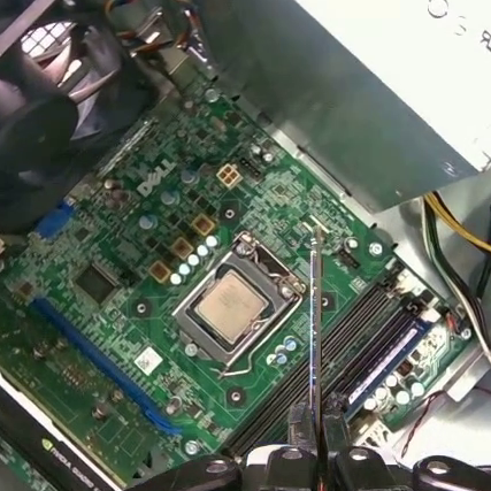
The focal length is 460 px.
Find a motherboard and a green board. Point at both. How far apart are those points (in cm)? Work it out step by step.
Motherboard: at (135, 331), depth ≈ 26.5 cm
Green board: at (135, 211), depth ≈ 26.7 cm
Difference in the image plane ≈ 7.1 cm
Depth difference = 26.7 - 26.5 = 0.2 cm
Total distance = √(difference in the image plane² + depth difference²) = √(7.1² + 0.2²) = 7.1 cm
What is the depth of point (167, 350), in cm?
26.6
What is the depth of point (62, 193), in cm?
21.4
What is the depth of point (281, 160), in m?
0.27
